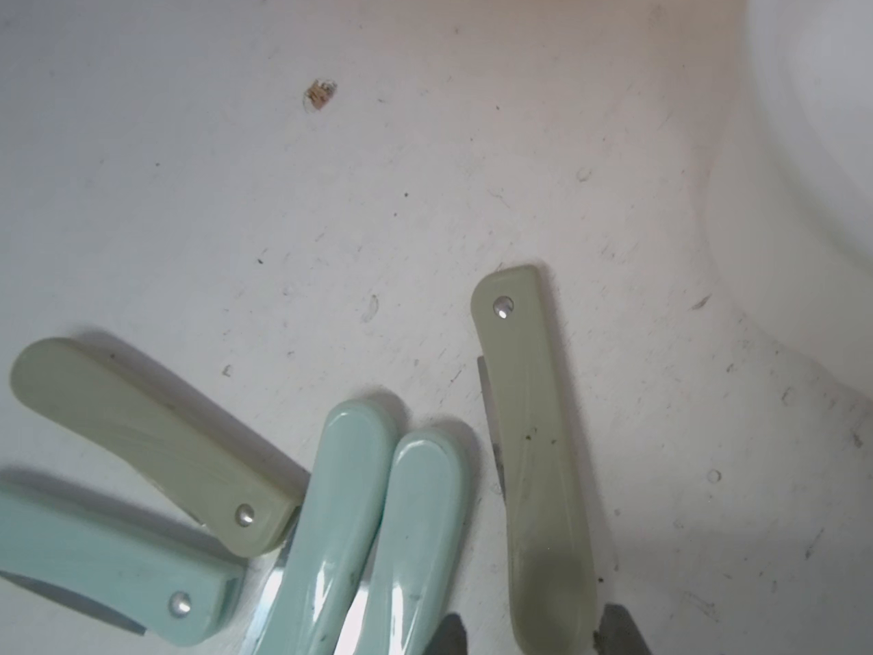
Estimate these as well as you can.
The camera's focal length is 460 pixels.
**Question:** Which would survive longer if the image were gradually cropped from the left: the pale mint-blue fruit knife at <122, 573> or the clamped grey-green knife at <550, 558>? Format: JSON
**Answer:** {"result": "the clamped grey-green knife"}

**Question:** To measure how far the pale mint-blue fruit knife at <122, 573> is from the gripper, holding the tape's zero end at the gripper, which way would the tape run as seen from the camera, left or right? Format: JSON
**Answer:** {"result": "left"}

